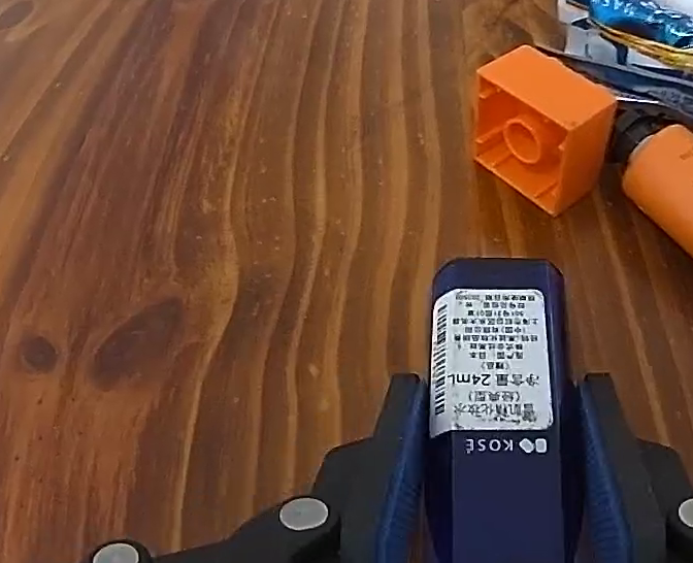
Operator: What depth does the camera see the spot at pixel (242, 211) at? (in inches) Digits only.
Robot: 6.9
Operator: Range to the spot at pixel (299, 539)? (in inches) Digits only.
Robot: 3.2
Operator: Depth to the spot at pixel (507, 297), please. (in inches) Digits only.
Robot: 4.7
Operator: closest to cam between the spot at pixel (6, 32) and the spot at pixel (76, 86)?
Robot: spot at pixel (76, 86)
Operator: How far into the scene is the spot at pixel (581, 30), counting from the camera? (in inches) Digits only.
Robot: 6.8
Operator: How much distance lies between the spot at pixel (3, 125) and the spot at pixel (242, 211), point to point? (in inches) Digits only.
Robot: 4.9
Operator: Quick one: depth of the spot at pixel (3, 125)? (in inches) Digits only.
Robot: 8.6
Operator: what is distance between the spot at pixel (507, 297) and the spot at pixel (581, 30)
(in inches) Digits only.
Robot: 4.1
